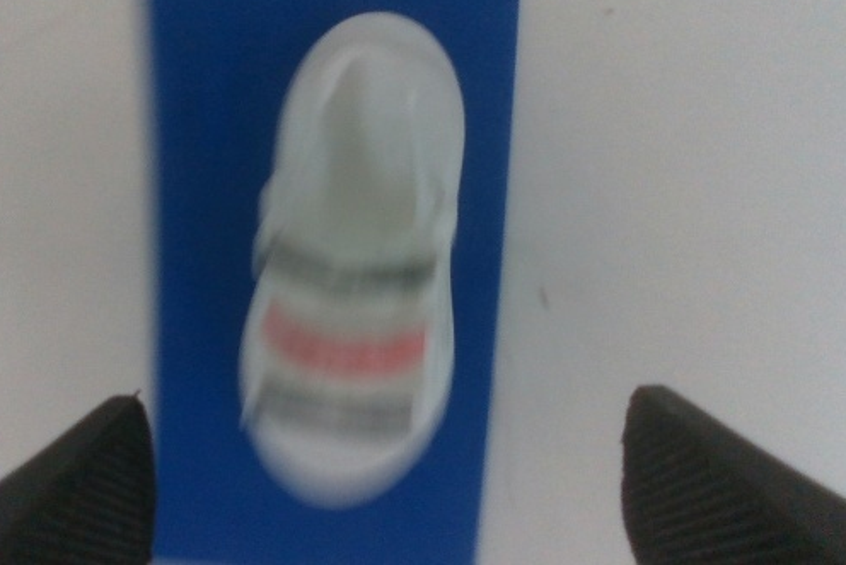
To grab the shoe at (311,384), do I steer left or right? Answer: Left
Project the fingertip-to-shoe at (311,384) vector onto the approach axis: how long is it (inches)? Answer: 3.3 inches
